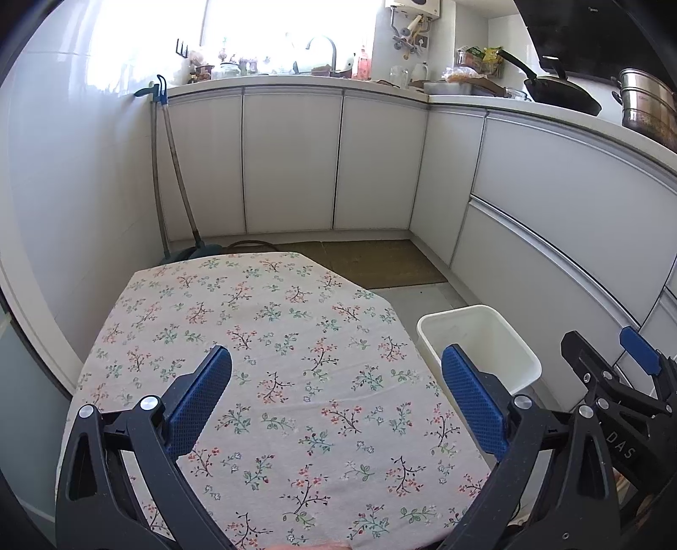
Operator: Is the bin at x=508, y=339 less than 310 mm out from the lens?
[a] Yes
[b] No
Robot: b
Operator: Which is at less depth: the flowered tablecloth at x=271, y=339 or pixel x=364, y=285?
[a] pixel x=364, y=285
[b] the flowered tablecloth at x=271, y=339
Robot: b
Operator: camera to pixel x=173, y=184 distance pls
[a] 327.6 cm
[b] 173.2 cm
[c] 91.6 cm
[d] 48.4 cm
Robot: c
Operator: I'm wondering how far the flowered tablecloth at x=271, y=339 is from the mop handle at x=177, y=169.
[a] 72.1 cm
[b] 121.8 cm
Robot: a
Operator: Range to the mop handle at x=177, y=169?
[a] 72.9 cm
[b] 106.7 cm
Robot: a
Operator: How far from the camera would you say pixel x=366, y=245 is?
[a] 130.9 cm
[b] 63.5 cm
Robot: a
